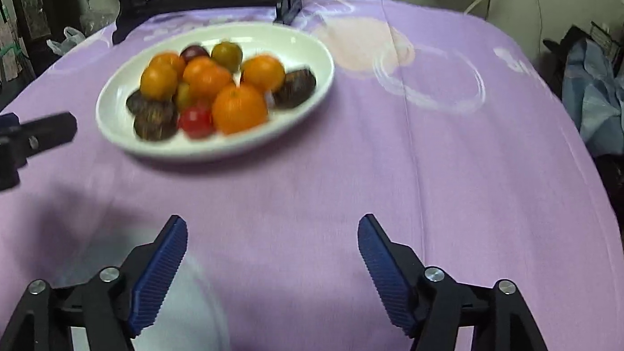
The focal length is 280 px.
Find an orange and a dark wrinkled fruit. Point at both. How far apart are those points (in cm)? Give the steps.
Orange: at (238, 108), depth ~ 21.2 cm
Dark wrinkled fruit: at (298, 88), depth ~ 24.0 cm
Gap in the image plane ~ 5.4 cm
Depth gap = 24.0 - 21.2 = 2.8 cm
Total distance = sqrt(gap in the image plane**2 + depth gap**2) = sqrt(5.4**2 + 2.8**2) = 6.1 cm
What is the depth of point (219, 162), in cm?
22.6
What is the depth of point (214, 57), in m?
0.299
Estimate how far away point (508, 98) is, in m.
0.247
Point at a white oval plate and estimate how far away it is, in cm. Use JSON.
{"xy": [290, 45], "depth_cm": 32.7}
